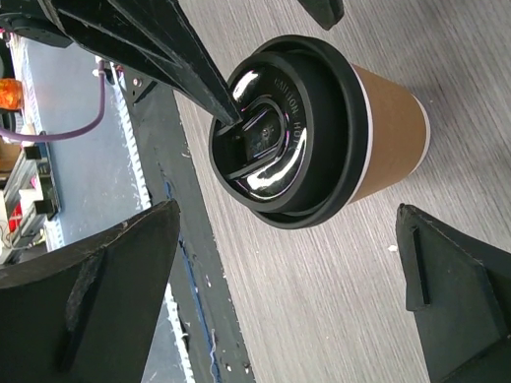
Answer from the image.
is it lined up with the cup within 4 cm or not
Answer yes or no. yes
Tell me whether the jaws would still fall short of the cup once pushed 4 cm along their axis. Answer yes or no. no
